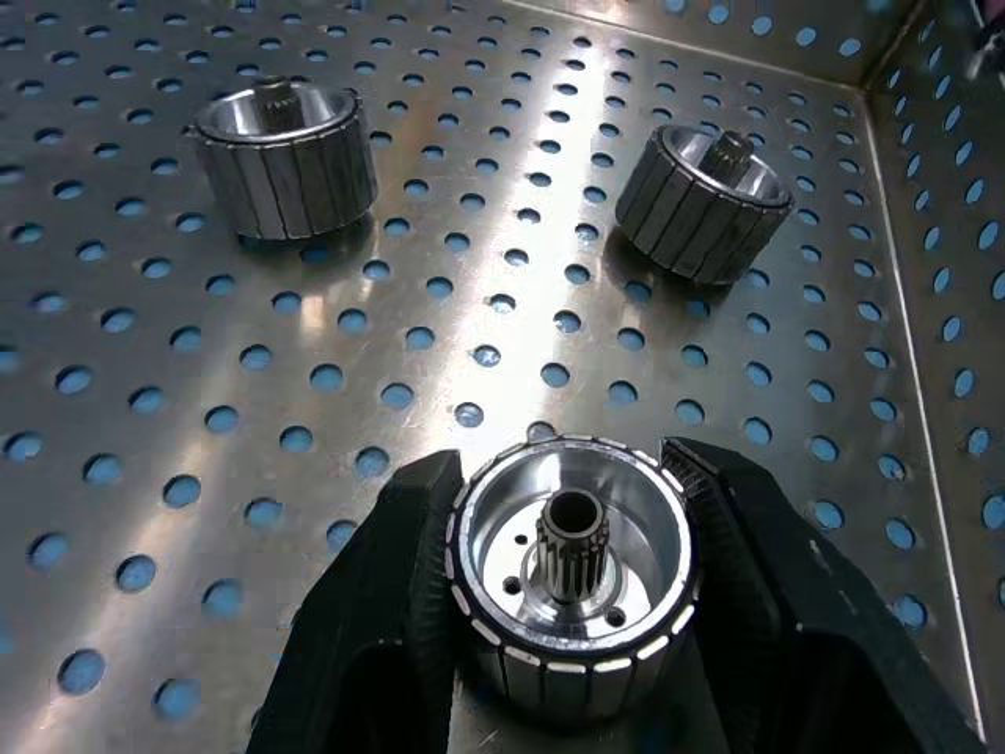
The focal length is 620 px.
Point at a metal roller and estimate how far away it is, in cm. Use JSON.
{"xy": [569, 566], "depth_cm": 8.5}
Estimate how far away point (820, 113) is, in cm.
22.0
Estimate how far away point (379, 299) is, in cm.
14.4
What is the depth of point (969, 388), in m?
0.13
